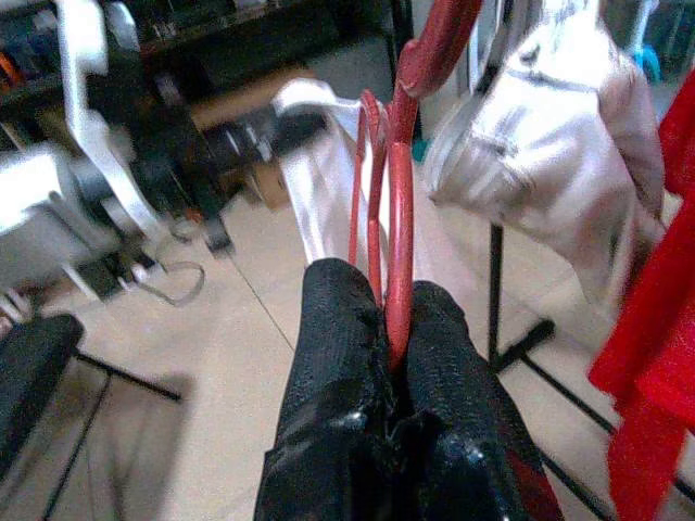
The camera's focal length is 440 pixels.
- Say how far the surface at (565, 398) is from the surface at (335, 121). In inches, please.
= 36.8
- Estimate depth: the surface at (585, 200). In inches, please.
= 17.4
- depth check: the surface at (579, 207) vs the surface at (370, 383), which is farther
= surface at (579, 207)
- Measure the straight-line distance from the surface at (579, 207) to the surface at (387, 351). In inches, please.
= 18.0
- the surface at (447, 136) vs the surface at (335, 121), which is further away
= surface at (447, 136)
- Figure out whether the surface at (565, 398) or the surface at (387, 351) is nearer the camera.
= surface at (387, 351)
- How much distance lies between the surface at (585, 200) and the surface at (370, 383), point to point (inches)?
= 18.1
